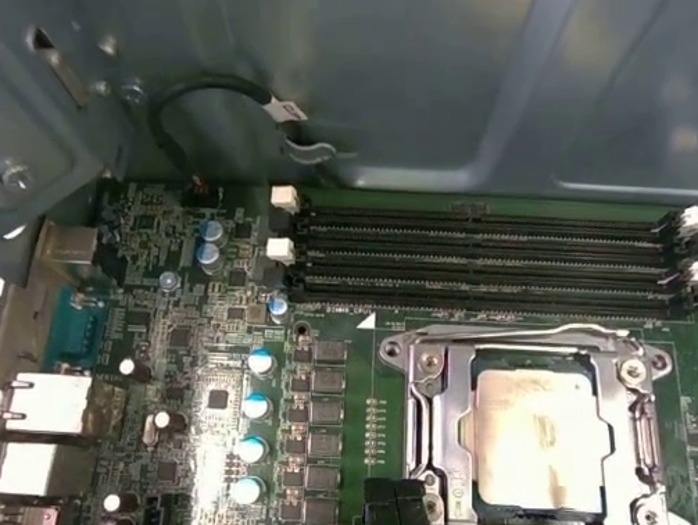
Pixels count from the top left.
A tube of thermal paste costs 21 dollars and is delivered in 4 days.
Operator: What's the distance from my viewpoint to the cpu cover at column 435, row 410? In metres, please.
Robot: 0.18
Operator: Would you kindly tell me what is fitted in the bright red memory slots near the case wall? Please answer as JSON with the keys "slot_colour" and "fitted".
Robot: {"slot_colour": "black, not bright red", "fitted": "nothing, they look empty"}
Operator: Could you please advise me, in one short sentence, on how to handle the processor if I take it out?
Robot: Please ground yourself first and hold the processor only by its edges.
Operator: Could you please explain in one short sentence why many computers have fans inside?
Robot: Fans move air through the computer to carry heat away from its parts.
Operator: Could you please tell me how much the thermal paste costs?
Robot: 21 dollars
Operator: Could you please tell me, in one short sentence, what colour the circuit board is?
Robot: The circuit board is green.
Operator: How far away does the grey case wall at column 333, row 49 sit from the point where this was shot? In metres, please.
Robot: 0.16
